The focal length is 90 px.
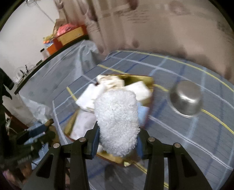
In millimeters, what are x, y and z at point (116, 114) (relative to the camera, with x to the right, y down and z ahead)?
(0, 16, 91)

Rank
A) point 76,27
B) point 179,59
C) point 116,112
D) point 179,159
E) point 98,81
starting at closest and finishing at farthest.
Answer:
point 179,159
point 116,112
point 98,81
point 179,59
point 76,27

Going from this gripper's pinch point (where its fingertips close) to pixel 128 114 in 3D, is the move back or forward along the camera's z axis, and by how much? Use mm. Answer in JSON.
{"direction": "back", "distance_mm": 36}

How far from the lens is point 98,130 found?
9.4cm

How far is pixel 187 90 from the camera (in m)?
0.186

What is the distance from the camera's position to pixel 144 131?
0.091 metres

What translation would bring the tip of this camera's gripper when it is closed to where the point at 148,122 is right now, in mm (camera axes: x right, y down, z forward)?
(79, 21, 78)

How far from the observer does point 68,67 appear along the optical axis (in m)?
0.739

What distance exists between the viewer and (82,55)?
769 mm

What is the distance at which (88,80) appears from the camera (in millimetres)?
414

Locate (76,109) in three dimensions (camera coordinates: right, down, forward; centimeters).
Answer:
(-14.4, 3.8, 30.0)

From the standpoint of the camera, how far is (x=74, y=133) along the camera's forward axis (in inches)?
7.69

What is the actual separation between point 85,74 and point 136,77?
30.7cm

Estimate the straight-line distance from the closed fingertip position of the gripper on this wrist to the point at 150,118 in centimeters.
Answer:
12.0

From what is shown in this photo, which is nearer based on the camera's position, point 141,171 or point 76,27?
point 141,171

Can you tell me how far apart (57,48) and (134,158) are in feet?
3.115

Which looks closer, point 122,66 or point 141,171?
point 141,171

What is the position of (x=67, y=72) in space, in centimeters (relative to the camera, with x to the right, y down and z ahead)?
(-46.9, -25.6, 75.7)

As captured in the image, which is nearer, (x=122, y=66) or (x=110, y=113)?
(x=110, y=113)

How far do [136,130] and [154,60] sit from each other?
1.326 ft

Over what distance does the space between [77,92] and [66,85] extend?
54.4 cm

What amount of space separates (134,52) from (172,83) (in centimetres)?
33.8

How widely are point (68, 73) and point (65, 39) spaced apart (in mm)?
343

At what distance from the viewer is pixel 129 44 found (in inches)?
20.44

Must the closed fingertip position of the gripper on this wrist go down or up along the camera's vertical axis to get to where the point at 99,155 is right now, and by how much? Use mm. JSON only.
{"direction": "down", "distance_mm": 67}

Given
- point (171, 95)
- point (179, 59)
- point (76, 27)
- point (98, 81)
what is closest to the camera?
point (171, 95)

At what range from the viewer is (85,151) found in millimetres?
66
